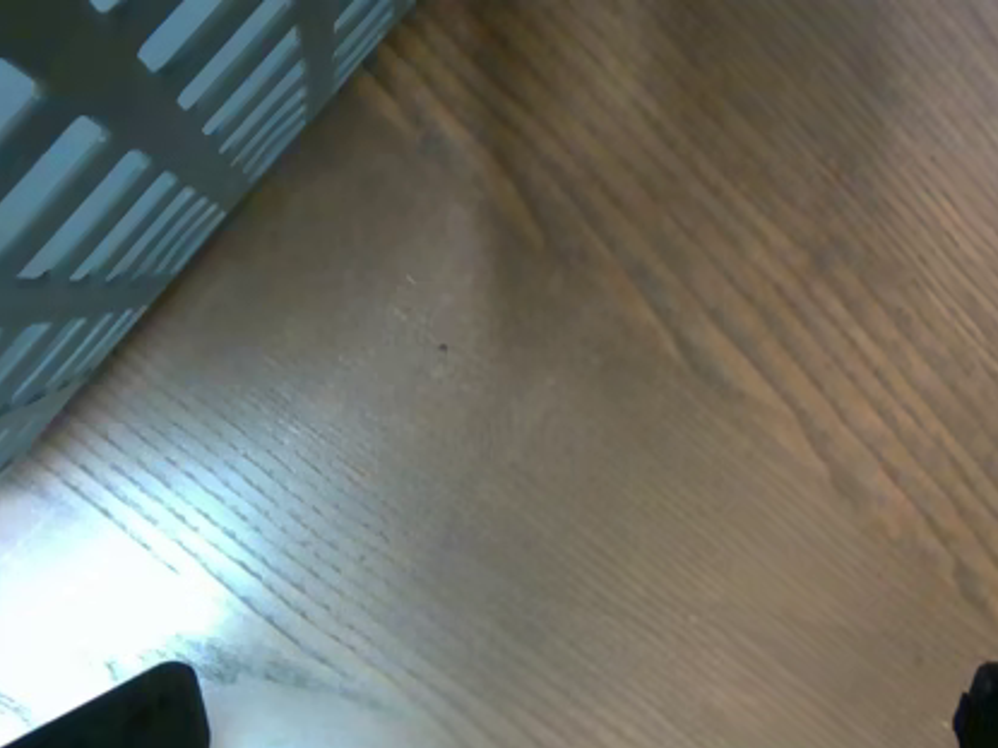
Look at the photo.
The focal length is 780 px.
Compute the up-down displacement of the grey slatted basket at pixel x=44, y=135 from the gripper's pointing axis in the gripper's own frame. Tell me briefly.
About 6.2 centimeters up.
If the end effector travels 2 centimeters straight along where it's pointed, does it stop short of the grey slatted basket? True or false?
True.
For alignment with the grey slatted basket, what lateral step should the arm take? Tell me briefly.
Looks like 7.5 centimeters left.
